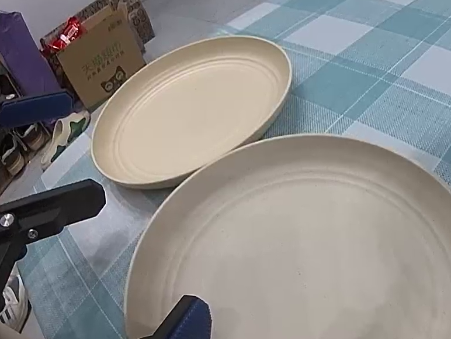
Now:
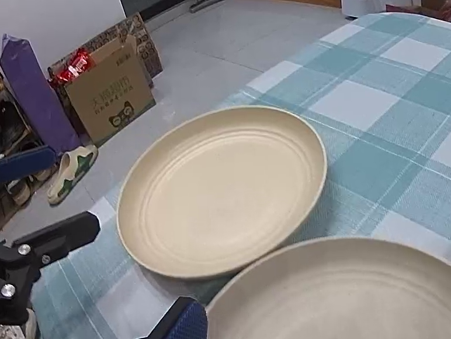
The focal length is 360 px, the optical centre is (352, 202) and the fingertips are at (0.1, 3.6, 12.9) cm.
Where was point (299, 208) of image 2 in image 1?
[262, 119]
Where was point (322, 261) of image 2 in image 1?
[277, 161]
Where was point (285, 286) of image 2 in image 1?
[239, 187]
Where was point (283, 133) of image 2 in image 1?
[254, 58]
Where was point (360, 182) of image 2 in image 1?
[327, 97]
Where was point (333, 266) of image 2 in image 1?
[289, 166]
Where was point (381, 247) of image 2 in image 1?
[338, 145]
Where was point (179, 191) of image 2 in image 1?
[151, 116]
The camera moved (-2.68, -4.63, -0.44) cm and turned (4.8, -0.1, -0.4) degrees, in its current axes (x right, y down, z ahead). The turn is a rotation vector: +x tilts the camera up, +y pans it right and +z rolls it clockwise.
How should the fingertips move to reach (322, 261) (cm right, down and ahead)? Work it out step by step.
Same point in image 1: (277, 161)
Lens distortion: small
With the camera's turn undone = (277, 161) rotated by (-4.8, 0.1, 0.4) degrees = (278, 191)
Parallax in y = 191 − 261 = -70 px
Pixels from centre = 191 − 202 = -11 px
Depth = (focal length × move down − pixels from centre × move ahead) / parallax = (360 × (-4.63) − (-11) × (-0.44)) / (-70) = (-1666.8 − 4.84) / (-70) = -1671.64 / (-70) = 23.9 cm
Right of the camera = (x − centre x) × depth / focal length = (322 − 352) × 23.9 / 360 = -2.0 cm
Down from the camera = (y − centre y) × depth / focal length = (261 − 202) × 23.9 / 360 = 3.9 cm
From the fingertips = (right, down, depth) − fingertips = (-2.0, 3.9, 23.9) − (0.1, 3.6, 12.9) = (-2.1, 0.3, 11.0) cm
Is that point where the fingertips would close? no
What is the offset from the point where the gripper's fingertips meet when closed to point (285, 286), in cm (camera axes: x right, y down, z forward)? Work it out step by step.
Same point in image 1: (239, 187)
Lens distortion: small
With the camera's turn undone = (239, 187) rotated by (-4.8, 0.1, 0.4) degrees = (240, 216)
Parallax in y = 216 − 286 = -70 px
Pixels from centre = 216 − 202 = 14 px
Depth = (focal length × move down − pixels from centre × move ahead) / parallax = (360 × (-4.63) − 14 × (-0.44)) / (-70) = (-1666.8 − (-6.16)) / (-70) = -1660.64 / (-70) = 23.7 cm
Right of the camera ≈ -4.6 cm
Down from the camera ≈ 5.7 cm
From the fingertips = (right, down, depth) − fingertips = (-4.6, 5.7, 23.7) − (0.1, 3.6, 12.9) = (-4.7, 2.1, 10.8) cm
Is that point where the fingertips would close? no
